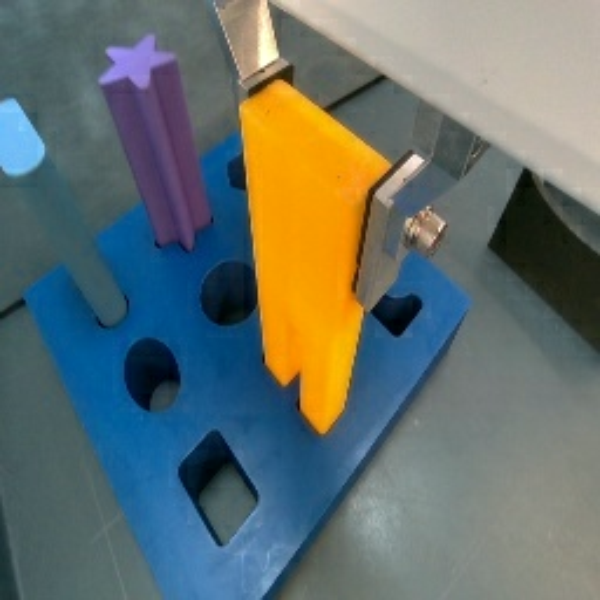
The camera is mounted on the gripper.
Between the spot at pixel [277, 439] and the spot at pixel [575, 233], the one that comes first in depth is the spot at pixel [277, 439].
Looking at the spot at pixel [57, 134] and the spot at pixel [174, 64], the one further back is the spot at pixel [57, 134].
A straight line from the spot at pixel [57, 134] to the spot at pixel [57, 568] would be 26 cm long.
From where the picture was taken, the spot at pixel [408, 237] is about 11 cm away.
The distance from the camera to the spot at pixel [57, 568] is 23 cm.
